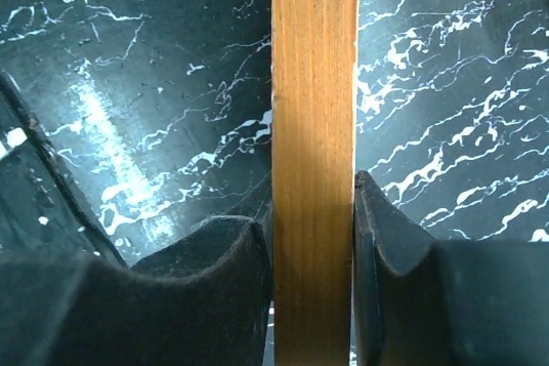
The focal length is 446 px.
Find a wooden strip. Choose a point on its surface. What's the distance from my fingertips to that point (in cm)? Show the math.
Where the fingertips would meet: pixel (317, 179), depth ≈ 14.9 cm
Wooden strip: pixel (316, 30), depth ≈ 11.1 cm
Ahead = object depth − fingertip depth = 11.1 − 14.9 = -3.8 cm
Right of the fingertips ≈ 0.2 cm
Down from the fingertips ≈ -4.2 cm
Straight-line distance = √(ahead² + right² + down²) = √((-3.8)² + 0.2² + (-4.2)²) = 5.7 cm
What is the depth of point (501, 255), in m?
0.033
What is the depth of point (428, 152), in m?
0.484
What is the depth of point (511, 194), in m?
0.530
